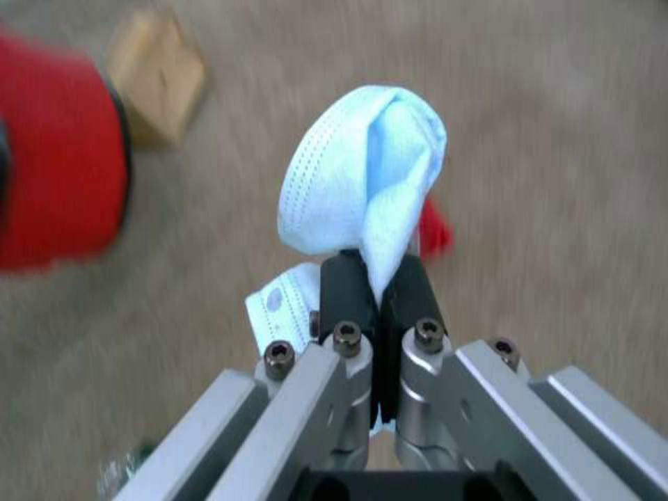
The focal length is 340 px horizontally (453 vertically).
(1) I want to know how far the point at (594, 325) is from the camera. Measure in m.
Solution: 0.44 m
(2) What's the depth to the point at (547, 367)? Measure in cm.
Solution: 43 cm
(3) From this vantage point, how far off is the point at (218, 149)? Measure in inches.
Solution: 21 in
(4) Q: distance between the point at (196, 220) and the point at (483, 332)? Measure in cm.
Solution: 41 cm
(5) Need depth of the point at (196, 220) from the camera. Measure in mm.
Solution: 490 mm
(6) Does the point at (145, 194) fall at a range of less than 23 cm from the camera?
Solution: No
